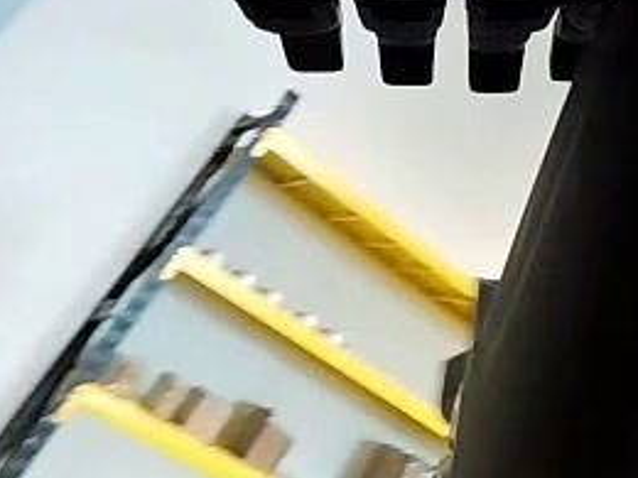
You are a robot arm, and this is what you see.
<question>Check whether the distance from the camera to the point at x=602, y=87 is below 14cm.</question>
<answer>Yes.</answer>
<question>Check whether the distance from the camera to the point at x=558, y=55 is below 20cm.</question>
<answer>Yes.</answer>
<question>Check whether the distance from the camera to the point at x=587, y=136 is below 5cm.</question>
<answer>No.</answer>
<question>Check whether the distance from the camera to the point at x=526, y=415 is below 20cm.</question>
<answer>Yes.</answer>
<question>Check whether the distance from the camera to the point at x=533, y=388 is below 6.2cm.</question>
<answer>No.</answer>
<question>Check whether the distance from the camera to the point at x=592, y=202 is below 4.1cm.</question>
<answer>No.</answer>
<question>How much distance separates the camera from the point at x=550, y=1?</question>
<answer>9.9cm.</answer>
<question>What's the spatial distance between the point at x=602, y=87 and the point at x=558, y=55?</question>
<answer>6.0cm.</answer>
